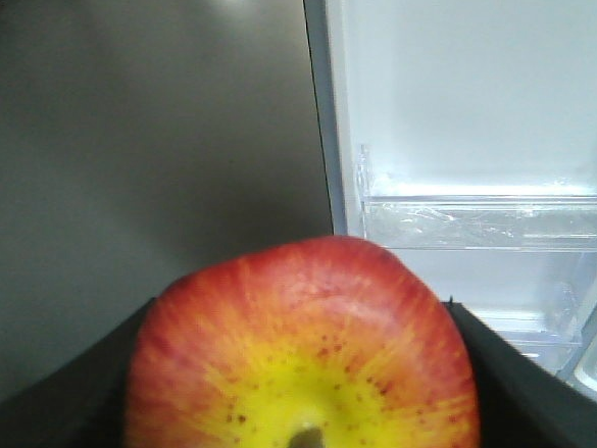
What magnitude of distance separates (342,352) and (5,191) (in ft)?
6.468

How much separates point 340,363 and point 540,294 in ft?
2.313

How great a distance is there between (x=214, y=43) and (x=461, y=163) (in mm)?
1959

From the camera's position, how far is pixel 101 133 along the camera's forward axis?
192.5cm

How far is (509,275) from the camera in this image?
67.7cm

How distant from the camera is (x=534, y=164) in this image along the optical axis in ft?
1.720

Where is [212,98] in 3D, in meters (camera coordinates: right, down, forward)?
(-0.336, -0.495, 1.983)

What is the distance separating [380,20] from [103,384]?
39.9cm

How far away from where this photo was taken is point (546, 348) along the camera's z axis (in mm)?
729

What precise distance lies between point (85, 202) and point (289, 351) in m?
1.744

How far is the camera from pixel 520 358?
0.306ft

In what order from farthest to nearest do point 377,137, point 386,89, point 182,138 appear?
point 182,138 > point 377,137 > point 386,89

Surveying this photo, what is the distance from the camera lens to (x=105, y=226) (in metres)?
1.601

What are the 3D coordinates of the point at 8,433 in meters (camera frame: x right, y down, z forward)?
(-0.039, 0.028, 0.070)

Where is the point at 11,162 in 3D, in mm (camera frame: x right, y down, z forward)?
(-1044, -225, 1871)

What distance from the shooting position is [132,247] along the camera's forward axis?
152.6 centimetres

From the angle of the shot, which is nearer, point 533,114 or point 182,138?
point 533,114

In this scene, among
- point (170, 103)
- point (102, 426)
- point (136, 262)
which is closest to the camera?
point (102, 426)

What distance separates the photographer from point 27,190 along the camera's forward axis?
1757 mm

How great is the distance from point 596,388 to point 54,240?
148.4 centimetres

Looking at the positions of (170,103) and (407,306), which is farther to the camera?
(170,103)

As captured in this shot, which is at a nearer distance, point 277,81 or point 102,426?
point 102,426

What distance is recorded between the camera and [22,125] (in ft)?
6.652
